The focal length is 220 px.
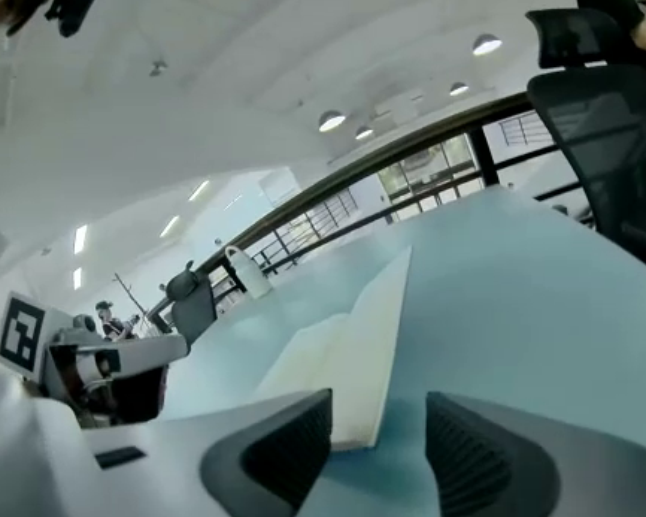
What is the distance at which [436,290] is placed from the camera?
0.296 meters

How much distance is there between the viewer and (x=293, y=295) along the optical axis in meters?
0.663

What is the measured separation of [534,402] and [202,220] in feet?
24.422

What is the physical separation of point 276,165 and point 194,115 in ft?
6.145

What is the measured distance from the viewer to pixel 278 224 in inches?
43.45

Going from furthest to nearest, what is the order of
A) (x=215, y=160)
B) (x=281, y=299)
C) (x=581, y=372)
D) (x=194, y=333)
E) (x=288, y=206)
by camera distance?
(x=215, y=160) → (x=194, y=333) → (x=288, y=206) → (x=281, y=299) → (x=581, y=372)

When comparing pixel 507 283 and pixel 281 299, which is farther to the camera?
pixel 281 299

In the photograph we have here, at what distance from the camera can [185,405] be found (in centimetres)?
41.7

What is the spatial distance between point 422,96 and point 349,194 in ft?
11.950

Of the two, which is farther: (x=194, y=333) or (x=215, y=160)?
(x=215, y=160)

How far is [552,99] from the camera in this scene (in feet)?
0.959

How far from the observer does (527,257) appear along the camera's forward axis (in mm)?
232

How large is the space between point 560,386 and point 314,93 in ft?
18.564

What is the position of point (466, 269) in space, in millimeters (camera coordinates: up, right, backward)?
(-14, 215, -296)

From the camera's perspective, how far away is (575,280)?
5.93 inches

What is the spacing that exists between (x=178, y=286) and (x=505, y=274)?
5.259 feet

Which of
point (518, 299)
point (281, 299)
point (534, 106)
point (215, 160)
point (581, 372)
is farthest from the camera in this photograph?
point (215, 160)

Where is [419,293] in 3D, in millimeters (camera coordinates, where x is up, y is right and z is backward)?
(-52, 144, -313)

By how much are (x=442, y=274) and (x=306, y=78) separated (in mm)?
5041

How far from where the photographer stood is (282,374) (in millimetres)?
313

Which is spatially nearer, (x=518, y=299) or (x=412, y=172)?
(x=518, y=299)

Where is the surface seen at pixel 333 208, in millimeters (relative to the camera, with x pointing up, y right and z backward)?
(1397, 266, -6307)

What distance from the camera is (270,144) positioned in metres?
4.634
